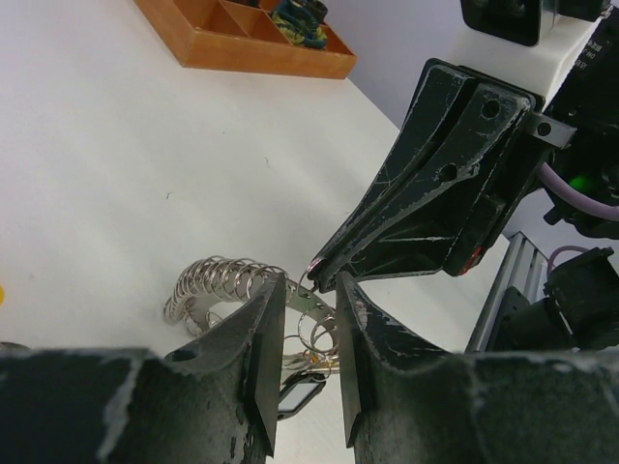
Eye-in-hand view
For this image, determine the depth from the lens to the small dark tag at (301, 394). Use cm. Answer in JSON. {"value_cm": 19.3}
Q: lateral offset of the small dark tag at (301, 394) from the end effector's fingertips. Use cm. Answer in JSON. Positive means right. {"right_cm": -0.5}
